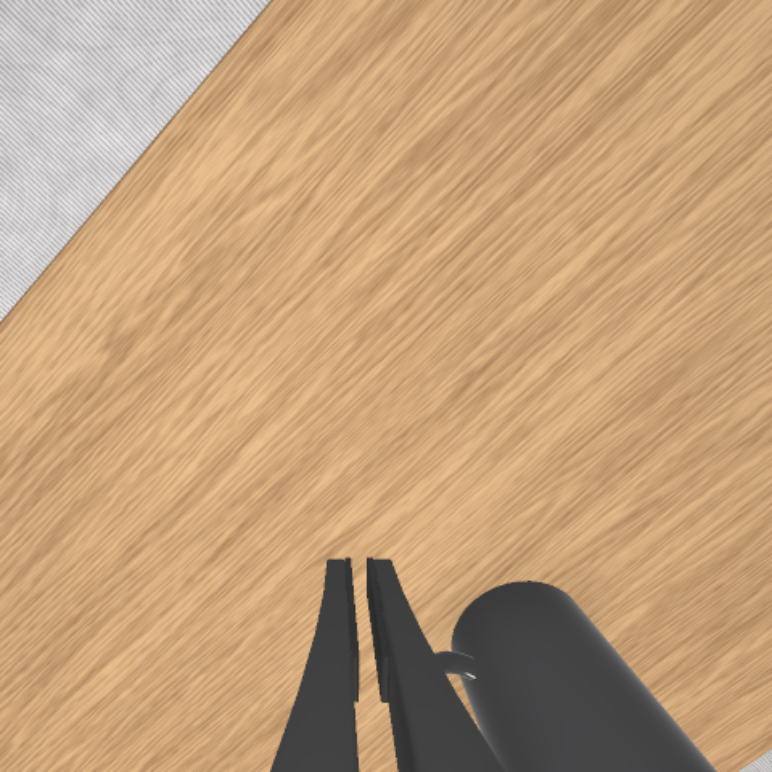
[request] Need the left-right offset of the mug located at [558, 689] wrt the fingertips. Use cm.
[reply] 8.7 cm right
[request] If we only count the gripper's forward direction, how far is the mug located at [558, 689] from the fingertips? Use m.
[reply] About 0.031 m
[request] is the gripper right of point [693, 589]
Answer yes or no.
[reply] No
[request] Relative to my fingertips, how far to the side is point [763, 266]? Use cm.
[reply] 20.0 cm right
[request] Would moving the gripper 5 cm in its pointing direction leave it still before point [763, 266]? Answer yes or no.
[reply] Yes
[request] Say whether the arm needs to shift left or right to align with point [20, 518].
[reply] Left
